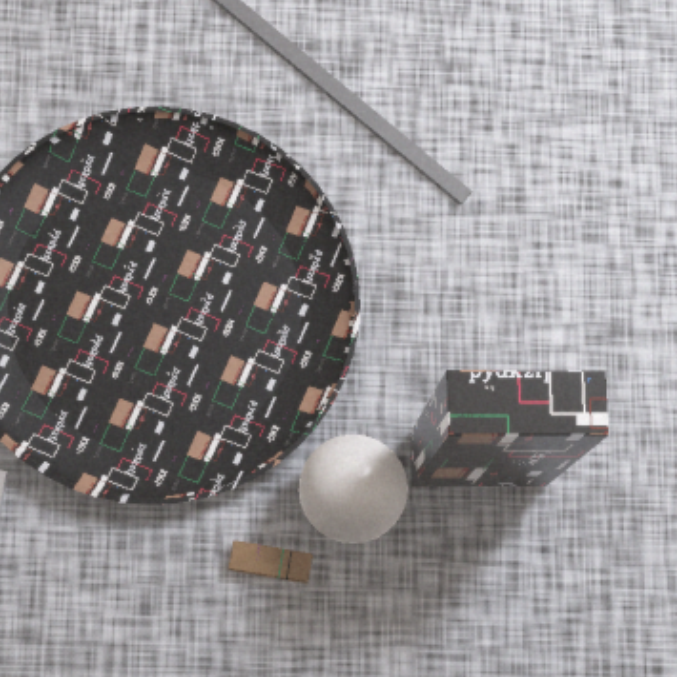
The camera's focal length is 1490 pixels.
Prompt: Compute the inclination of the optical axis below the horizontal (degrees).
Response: 74 deg

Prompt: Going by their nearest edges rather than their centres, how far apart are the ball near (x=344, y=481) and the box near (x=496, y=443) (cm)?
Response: 0.8 cm

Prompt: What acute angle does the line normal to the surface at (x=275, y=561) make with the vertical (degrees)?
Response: 0 deg

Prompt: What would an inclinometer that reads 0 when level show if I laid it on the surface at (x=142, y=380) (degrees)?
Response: 0 deg

